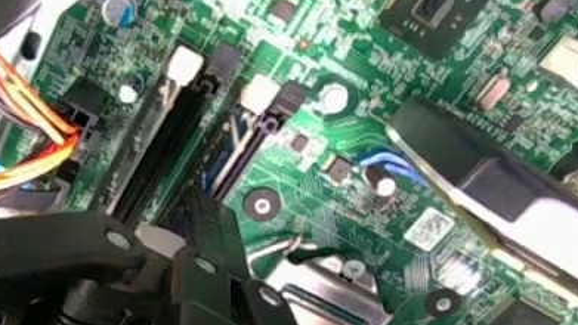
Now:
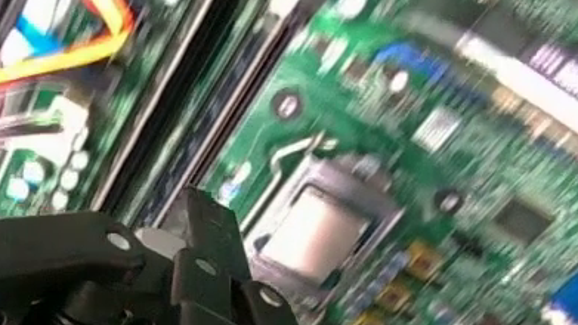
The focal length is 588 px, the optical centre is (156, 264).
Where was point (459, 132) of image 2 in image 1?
[453, 234]
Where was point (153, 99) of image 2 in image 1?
[110, 201]
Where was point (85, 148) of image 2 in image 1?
hidden
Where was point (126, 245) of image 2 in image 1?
on the gripper
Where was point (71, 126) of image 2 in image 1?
hidden
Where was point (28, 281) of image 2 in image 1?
on the gripper
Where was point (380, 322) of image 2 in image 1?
out of view
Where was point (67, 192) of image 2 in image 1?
hidden
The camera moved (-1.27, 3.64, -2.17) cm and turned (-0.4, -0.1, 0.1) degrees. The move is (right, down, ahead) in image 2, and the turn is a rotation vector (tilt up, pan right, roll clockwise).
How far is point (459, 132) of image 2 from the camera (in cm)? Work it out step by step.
In image 1: (453, 234)
Lens distortion: small
Corrected for the turn = (453, 234) rotated by (0.4, 0.1, -0.1) degrees = (454, 229)
Disparity in y = 229 − 132 = 97 px
Pixels from centre = 229 − 264 = -35 px
Depth = (focal length × move down − pixels from centre × move ahead) / disparity = (588 × 3.64 − (-35) × (-2.17)) / 97 = (2140.32 − 75.95) / 97 = 2064.37 / 97 = 21.3 cm
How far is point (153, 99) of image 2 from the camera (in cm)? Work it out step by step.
In image 1: (110, 201)
Lens distortion: small
Corrected for the turn = (110, 201) rotated by (0.4, 0.1, -0.1) degrees = (111, 197)
Disparity in y = 197 − 99 = 98 px
Pixels from centre = 197 − 264 = -67 px
Depth = (focal length × move down − pixels from centre × move ahead) / disparity = (588 × 3.64 − (-67) × (-2.17)) / 98 = (2140.32 − 145.39) / 98 = 1994.93 / 98 = 20.4 cm
